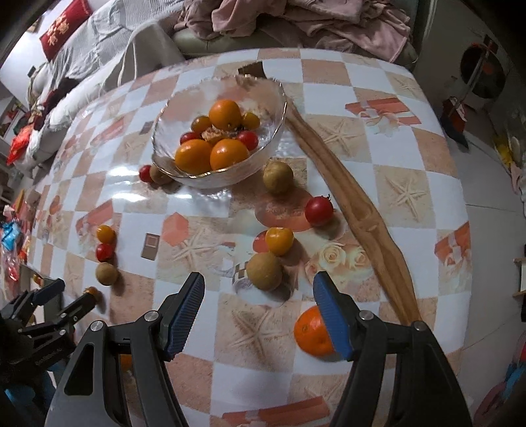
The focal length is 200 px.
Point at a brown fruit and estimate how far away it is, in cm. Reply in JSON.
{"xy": [264, 271], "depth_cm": 13.5}
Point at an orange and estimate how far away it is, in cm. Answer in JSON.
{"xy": [311, 333], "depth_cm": 11.1}
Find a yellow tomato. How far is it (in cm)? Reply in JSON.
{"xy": [279, 240], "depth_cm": 14.2}
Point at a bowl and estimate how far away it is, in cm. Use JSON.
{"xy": [171, 131], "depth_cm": 17.7}
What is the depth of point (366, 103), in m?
0.187
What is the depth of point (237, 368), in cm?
13.5
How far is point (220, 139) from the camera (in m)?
0.169
